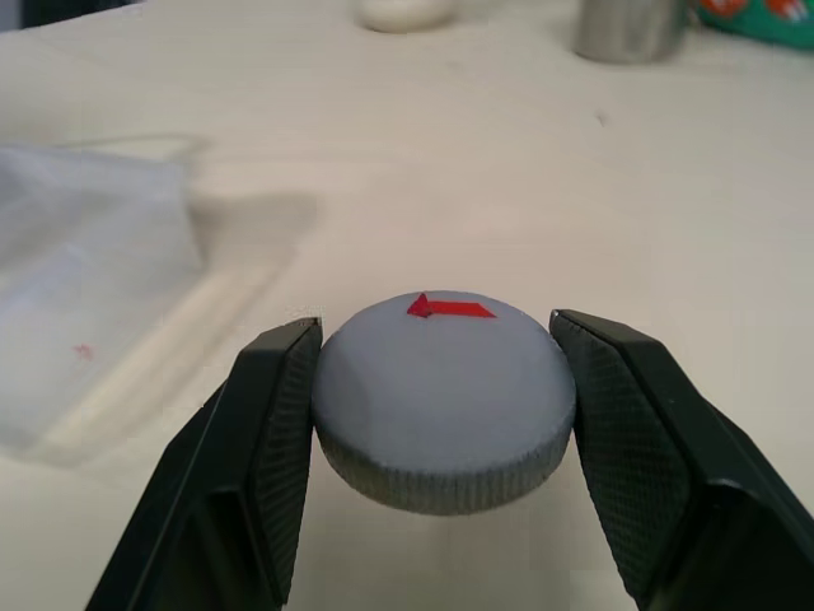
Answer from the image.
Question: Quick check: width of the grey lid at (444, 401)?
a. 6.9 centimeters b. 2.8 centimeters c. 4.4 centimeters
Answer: c. 4.4 centimeters

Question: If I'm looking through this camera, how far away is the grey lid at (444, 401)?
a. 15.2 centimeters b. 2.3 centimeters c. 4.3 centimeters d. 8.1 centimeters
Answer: d. 8.1 centimeters

